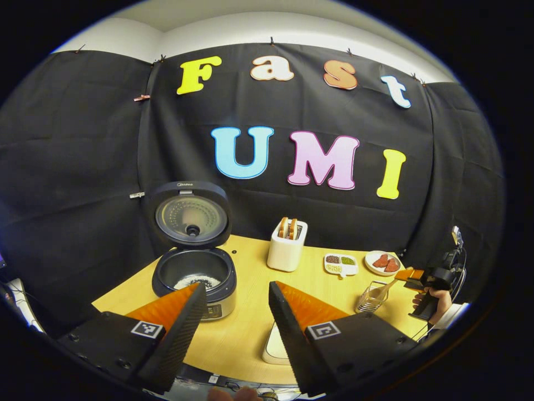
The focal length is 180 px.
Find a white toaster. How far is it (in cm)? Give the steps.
Pixel: (287, 252)
Edges: (270, 240), (302, 248)
Size in pixels = sqrt((302 - 270)**2 + (248 - 240)**2) = 33 px
True size ~ 12.3 cm
Distance from the camera = focal length * true size / size in pixels = 180 * 12.3 / 33 = 67.1 cm
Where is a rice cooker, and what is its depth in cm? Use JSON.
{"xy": [193, 278], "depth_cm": 50.8}
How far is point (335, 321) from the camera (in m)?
0.07
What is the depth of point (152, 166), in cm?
101.3
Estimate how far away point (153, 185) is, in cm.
103.3
